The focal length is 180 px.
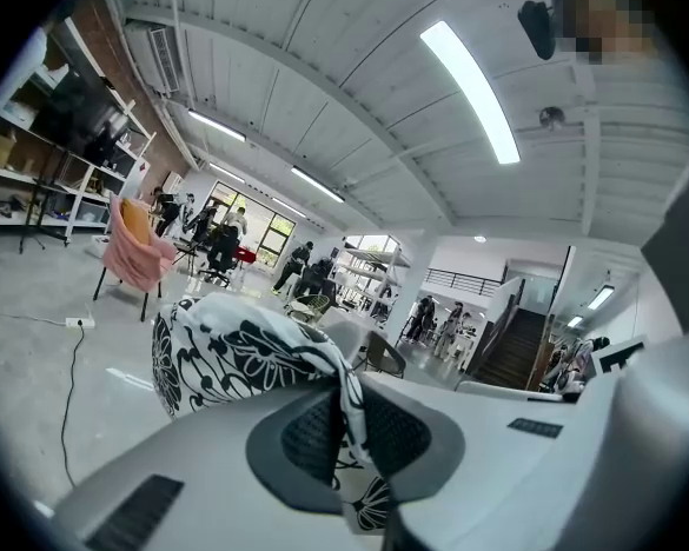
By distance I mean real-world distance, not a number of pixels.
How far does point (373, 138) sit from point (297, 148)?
5.593 ft

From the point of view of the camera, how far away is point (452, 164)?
1.754 metres

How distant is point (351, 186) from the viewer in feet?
11.109

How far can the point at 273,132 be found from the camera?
247.5cm

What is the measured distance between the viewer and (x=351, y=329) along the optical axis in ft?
3.431

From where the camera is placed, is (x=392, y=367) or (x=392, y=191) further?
(x=392, y=191)

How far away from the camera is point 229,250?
2.765m

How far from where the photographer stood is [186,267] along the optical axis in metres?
2.727

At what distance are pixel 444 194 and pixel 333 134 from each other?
6.051 feet

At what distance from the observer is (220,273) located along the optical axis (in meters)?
3.092

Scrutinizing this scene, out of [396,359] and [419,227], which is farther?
[419,227]

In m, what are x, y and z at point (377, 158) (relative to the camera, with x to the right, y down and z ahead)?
(0.474, -1.719, 2.316)

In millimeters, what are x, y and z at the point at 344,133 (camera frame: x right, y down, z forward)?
(-7, -1948, 2074)

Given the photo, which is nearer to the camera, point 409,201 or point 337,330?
point 337,330

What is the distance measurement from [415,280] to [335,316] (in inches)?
65.27

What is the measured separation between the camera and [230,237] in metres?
2.688

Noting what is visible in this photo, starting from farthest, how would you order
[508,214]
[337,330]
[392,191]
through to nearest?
[392,191]
[508,214]
[337,330]

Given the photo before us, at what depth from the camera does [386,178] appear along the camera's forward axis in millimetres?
2659

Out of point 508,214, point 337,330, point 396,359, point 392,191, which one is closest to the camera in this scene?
point 337,330

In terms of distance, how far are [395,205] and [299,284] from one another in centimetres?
245.5

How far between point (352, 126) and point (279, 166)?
230.3cm

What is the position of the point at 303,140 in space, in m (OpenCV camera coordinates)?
(-0.679, -2.218, 2.495)

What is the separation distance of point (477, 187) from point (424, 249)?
1.397 meters
